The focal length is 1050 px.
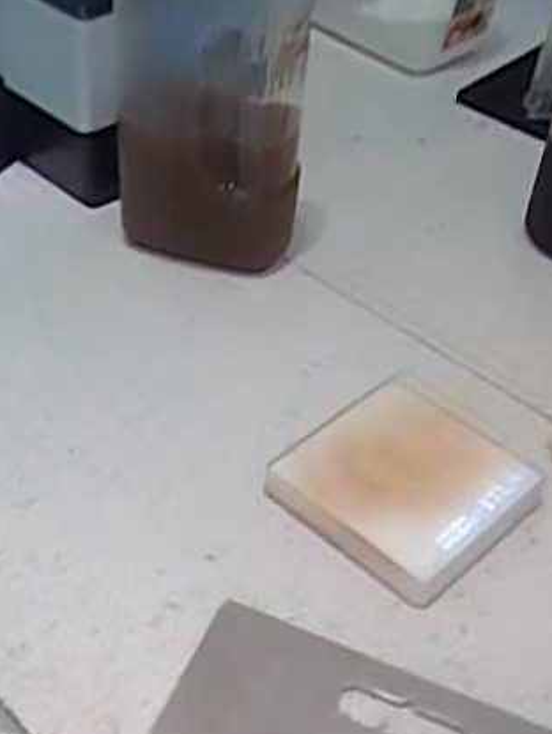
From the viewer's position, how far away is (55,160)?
2.712 ft

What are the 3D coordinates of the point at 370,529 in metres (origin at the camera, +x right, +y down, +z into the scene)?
(0.053, 0.092, 0.596)

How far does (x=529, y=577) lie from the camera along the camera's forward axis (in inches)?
23.86

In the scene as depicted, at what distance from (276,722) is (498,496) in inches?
7.43

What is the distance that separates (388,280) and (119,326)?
203 mm

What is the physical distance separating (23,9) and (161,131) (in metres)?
0.161

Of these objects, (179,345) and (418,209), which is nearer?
(179,345)

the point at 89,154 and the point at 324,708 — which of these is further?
the point at 89,154

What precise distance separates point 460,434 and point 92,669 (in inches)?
10.47

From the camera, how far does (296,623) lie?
0.569 meters

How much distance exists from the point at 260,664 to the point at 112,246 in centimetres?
36.5

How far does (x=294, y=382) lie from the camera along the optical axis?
70.7 centimetres

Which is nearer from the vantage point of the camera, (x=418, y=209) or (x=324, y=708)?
(x=324, y=708)

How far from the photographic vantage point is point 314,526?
2.014 feet

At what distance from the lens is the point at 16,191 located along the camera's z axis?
82.8 centimetres

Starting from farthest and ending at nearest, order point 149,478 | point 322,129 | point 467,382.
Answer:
point 322,129, point 467,382, point 149,478

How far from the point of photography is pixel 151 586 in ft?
1.902

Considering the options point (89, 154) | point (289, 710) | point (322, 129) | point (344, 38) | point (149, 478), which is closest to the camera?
point (289, 710)

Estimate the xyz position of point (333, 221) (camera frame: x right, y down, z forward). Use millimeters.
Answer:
(43, -111, 825)

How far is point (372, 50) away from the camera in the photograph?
0.989 m

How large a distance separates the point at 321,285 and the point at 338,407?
131 mm

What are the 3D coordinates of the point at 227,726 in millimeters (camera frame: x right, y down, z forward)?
(-24, 182, 522)

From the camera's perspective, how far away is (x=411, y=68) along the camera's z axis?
0.986 m
